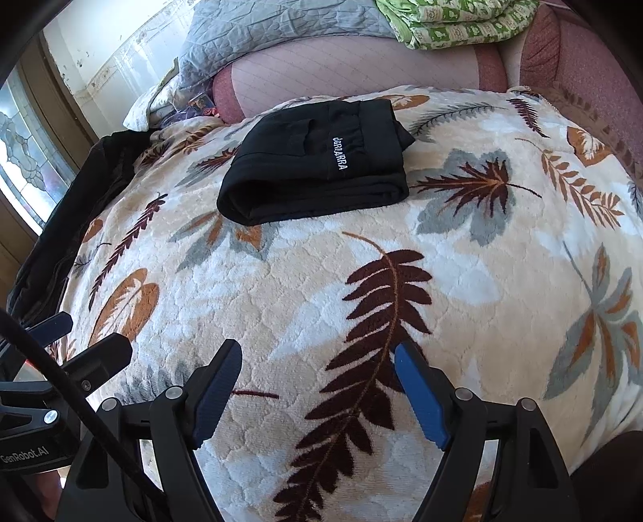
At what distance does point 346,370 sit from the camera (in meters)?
0.14

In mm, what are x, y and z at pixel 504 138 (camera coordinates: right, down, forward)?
(244, -181, 216)

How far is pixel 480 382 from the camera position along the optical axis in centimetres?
10.8

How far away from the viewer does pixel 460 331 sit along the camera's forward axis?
12.9 centimetres

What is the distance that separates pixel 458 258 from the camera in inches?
6.22

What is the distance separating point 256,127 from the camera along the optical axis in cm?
26.5

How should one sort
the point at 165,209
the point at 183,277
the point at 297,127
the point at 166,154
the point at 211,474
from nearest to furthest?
1. the point at 211,474
2. the point at 183,277
3. the point at 297,127
4. the point at 165,209
5. the point at 166,154

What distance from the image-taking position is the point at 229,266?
0.21m

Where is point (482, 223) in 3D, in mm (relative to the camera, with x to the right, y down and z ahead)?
(136, -43, 168)

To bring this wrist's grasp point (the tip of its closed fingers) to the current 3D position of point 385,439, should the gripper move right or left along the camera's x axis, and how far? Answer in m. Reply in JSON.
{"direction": "right", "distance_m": 0.035}

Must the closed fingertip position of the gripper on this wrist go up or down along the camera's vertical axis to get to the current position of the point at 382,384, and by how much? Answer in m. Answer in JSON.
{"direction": "down", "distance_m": 0.024}

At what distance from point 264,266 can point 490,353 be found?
0.585ft

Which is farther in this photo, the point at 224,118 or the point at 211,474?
the point at 224,118

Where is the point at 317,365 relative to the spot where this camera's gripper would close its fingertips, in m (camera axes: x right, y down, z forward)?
(-0.001, 0.017, 0.013)

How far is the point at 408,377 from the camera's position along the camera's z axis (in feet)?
0.32

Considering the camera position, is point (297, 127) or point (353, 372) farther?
point (297, 127)

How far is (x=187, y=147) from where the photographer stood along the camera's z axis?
0.48 m

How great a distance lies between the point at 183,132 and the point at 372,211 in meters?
0.64

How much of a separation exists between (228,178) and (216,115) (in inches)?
22.86

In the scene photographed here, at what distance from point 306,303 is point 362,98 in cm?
44.9

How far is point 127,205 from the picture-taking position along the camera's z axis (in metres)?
0.35

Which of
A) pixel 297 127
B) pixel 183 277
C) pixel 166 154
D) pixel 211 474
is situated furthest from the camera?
pixel 166 154

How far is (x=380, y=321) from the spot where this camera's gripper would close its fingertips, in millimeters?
43

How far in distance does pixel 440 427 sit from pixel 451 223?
0.540ft

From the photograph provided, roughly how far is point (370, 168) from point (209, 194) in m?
0.22

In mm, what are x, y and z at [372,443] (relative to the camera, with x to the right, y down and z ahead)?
(29, 90, 109)

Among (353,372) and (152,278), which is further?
(152,278)
